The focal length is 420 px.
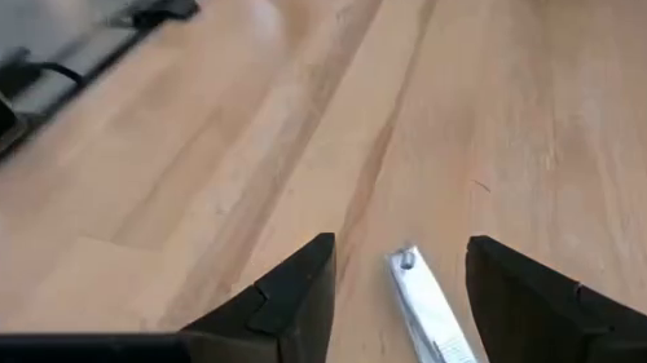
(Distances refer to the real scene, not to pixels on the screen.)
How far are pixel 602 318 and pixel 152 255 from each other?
0.198m

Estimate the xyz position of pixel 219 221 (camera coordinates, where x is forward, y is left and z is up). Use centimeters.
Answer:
(22.1, 5.3, -2.1)

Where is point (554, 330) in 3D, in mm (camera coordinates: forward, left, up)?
(63, -36, -24)

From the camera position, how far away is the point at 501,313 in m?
0.081

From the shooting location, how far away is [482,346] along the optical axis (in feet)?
0.525

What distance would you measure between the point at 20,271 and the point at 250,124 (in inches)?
5.55

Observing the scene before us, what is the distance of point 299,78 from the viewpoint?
30.0 cm

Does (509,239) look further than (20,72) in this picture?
No

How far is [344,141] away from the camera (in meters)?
0.250

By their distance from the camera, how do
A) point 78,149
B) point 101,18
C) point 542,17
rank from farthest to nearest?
point 101,18 → point 542,17 → point 78,149

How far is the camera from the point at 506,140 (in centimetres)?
23.4

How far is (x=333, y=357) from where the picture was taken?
6.57 inches

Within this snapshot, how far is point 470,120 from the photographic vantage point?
0.249 metres

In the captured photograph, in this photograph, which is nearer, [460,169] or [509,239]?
[509,239]

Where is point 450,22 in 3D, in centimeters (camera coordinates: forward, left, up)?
(32.9, -10.3, 12.9)

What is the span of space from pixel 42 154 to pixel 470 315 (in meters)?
0.270

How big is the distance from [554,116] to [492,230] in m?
0.098

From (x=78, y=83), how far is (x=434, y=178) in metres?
0.274

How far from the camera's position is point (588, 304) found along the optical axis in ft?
0.210

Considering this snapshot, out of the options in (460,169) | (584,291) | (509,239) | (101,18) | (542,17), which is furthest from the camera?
(101,18)

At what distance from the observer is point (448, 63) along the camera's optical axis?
0.954 feet

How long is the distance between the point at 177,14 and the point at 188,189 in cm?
21.3

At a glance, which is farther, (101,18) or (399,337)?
(101,18)
